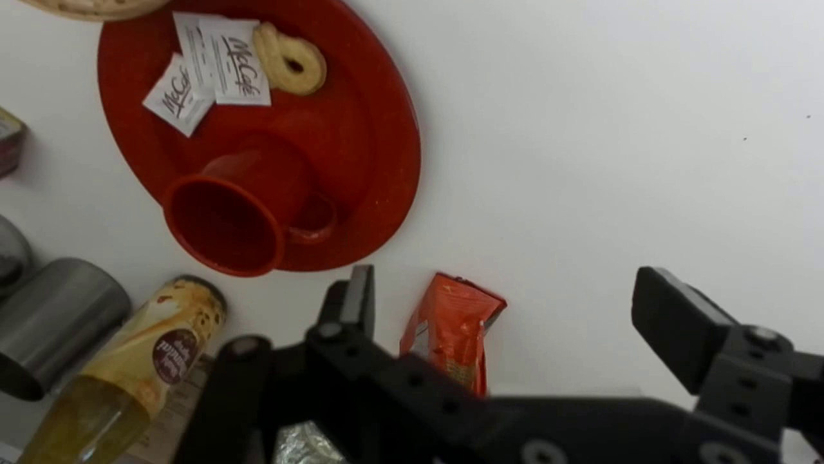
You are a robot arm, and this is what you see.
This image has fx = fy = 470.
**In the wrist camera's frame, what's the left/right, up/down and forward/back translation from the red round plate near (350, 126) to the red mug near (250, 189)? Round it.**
6cm left, 5cm down, 5cm back

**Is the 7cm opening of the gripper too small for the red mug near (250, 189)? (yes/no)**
Yes

